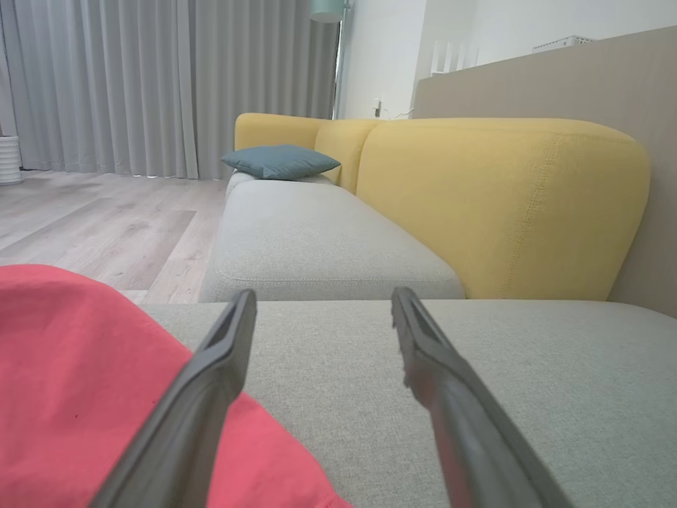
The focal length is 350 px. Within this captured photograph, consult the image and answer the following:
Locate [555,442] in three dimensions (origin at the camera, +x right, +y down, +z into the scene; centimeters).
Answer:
(18.4, 15.9, 28.7)

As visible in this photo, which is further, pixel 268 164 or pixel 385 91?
pixel 385 91

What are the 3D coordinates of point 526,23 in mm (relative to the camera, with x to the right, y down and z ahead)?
(774, -950, 1456)

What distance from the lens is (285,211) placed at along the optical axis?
3.330 ft

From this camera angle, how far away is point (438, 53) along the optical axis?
1.790m

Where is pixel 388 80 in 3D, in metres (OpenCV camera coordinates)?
(0.306, -1.072, 2.184)

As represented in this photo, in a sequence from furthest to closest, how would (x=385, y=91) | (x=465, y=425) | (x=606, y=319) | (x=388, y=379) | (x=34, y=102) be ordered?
(x=34, y=102), (x=385, y=91), (x=606, y=319), (x=388, y=379), (x=465, y=425)

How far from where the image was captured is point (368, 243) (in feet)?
2.651

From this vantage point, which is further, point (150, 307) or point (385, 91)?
point (385, 91)

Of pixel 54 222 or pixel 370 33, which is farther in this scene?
pixel 370 33

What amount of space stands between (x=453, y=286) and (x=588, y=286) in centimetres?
28.7

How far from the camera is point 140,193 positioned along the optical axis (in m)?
2.654

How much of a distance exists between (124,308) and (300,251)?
505mm

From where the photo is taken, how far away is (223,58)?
128.12 inches

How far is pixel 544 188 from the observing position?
664mm

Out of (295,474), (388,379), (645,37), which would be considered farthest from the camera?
(645,37)

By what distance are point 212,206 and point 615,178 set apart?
234.4cm

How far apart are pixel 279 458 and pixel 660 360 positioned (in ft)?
1.619

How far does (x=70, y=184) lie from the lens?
107.72 inches

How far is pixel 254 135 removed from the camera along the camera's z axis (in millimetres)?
2767

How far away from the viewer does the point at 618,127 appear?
0.816m

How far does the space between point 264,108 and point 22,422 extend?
370.0cm

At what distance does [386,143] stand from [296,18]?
2682 mm
